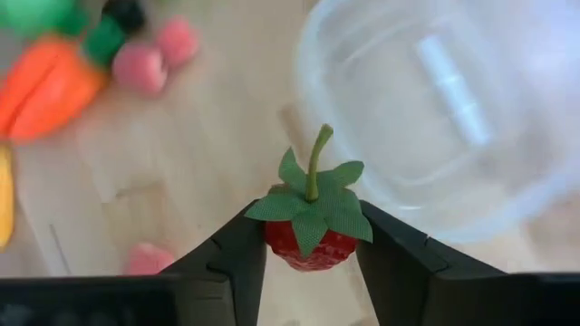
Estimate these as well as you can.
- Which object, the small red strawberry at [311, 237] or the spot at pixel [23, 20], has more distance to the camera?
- The spot at pixel [23, 20].
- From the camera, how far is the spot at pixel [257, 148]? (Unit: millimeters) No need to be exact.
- Approx. 207 mm.
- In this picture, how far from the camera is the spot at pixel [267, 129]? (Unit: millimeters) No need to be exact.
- Approx. 208 mm.
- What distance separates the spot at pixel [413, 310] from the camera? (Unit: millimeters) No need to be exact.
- Approx. 66 mm.
